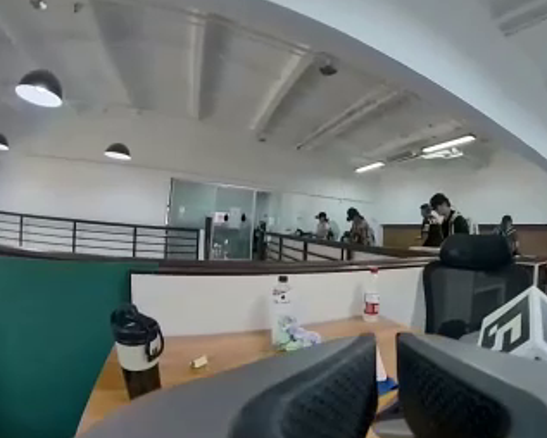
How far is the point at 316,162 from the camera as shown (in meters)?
5.688

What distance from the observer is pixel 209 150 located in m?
5.820

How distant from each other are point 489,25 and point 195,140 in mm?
5556

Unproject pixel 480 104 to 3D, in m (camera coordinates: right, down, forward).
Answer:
(1.474, -0.899, 1.410)

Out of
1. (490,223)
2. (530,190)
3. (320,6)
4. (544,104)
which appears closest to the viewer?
(320,6)

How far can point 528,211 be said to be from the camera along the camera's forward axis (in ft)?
10.044

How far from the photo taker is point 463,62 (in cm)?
137.6

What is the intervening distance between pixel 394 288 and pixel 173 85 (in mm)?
5107

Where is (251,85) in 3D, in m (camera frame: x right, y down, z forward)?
(-0.498, -2.285, 4.418)

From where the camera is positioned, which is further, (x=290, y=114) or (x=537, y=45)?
(x=290, y=114)

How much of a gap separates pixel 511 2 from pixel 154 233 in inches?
278.09

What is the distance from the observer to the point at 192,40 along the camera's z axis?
132.98 inches

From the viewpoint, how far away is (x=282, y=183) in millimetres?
5972

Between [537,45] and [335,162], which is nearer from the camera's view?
[537,45]

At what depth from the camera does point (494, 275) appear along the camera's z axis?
2.823 ft

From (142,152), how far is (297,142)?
10.871ft

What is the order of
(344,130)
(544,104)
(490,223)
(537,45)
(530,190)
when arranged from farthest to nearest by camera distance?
1. (344,130)
2. (490,223)
3. (530,190)
4. (544,104)
5. (537,45)

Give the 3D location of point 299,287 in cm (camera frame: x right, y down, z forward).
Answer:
(8.9, 25.7, 98.5)

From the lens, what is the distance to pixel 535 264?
2.678m

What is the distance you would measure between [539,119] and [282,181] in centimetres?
500.3

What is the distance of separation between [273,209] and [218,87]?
2758 millimetres

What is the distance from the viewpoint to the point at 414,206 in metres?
4.939

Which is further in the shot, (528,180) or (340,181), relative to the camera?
(340,181)
